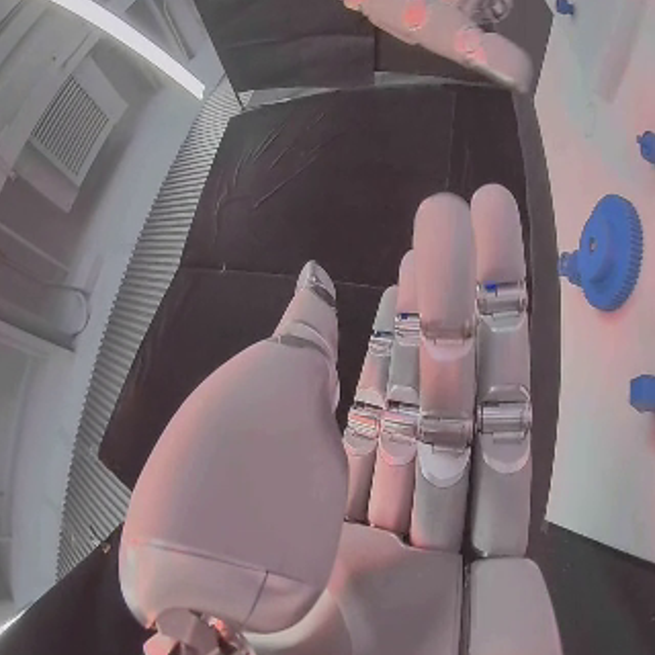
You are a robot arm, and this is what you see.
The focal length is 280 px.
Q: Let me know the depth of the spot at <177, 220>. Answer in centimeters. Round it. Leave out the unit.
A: 127
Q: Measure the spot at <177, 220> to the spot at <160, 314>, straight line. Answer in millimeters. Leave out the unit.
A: 463
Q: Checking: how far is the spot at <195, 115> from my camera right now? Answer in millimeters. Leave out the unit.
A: 1607
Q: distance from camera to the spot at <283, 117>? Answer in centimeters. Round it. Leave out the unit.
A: 116
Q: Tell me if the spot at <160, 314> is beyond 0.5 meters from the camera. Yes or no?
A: Yes
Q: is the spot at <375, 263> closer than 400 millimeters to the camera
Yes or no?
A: No
